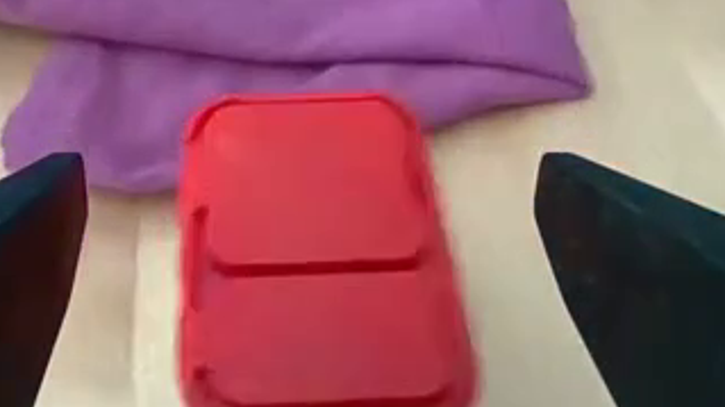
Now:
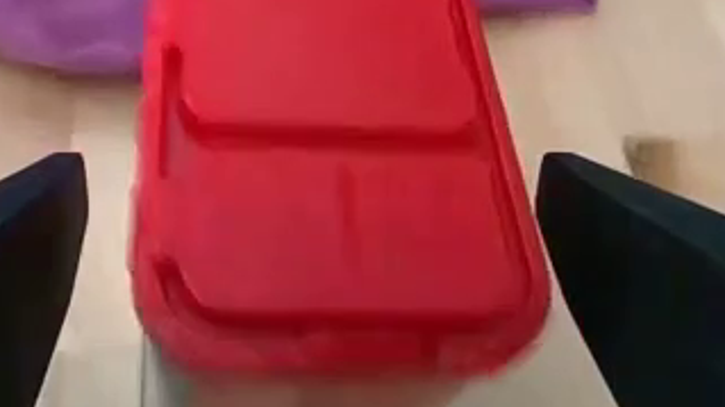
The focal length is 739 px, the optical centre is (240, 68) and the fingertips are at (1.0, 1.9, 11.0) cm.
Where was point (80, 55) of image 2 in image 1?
[140, 177]
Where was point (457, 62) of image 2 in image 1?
[410, 202]
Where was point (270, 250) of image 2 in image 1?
[273, 357]
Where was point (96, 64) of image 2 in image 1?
[152, 184]
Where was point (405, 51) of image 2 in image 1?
[368, 198]
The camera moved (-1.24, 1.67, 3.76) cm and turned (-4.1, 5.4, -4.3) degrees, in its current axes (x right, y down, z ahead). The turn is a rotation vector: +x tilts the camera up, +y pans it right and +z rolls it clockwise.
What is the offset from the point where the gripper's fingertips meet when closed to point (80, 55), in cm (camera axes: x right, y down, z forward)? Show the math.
In image 1: (140, 177)
Lens distortion: small
Without the rotation = (140, 177) rotated by (4.1, -5.4, 4.3) degrees = (63, 114)
Shift in y = 114 - 55 = 59 px
Pixels from centre = 114 - 68 = 46 px
Depth = (focal length * move down - pixels from centre * move ahead) / shift = (739 * 1.67 - 46 * 3.76) / 59 = (1234.13 - 172.96) / 59 = 1061.17 / 59 = 18.0 cm
Right of the camera = (x - centre x) * depth / focal length = (80 - 240) * 18.0 / 739 = -3.9 cm
Down from the camera = (y - centre y) * depth / focal length = (55 - 68) * 18.0 / 739 = -0.3 cm
From the fingertips = (right, down, depth) - fingertips = (-3.9, -0.3, 18.0) - (1.0, 1.9, 11.0) = (-4.9, -2.2, 7.0) cm
Between the fingers? no
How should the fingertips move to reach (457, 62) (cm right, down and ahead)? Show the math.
In image 1: (410, 202)
Lens distortion: small
Without the rotation = (410, 202) rotated by (4.1, -5.4, 4.3) degrees = (328, 156)
Shift in x = 328 - 457 = -129 px
Pixels from centre = 328 - 240 = 88 px
Depth = (focal length * move right - pixels from centre * move ahead) / shift = (739 * (-1.24) - 88 * 3.76) / (-129) = (-916.36 - 330.88) / (-129) = -1247.24 / (-129) = 9.7 cm
Right of the camera = (x - centre x) * depth / focal length = (457 - 240) * 9.7 / 739 = 2.8 cm
Down from the camera = (y - centre y) * depth / focal length = (62 - 68) * 9.7 / 739 = -0.1 cm
From the fingertips = (right, down, depth) - fingertips = (2.8, -0.1, 9.7) - (1.0, 1.9, 11.0) = (1.8, -2.0, -1.3) cm
Between the fingers? no
